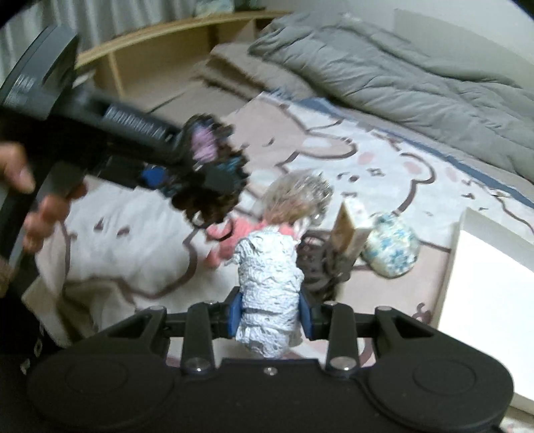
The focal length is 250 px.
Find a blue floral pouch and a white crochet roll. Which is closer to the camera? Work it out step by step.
Blue floral pouch: pixel (392, 247), depth ≈ 30.6 cm
White crochet roll: pixel (271, 278), depth ≈ 12.6 cm
Compare the depths: 12.6 < 30.6
Answer: white crochet roll
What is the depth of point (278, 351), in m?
0.114
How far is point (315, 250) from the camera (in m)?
0.279
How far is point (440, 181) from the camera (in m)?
0.432
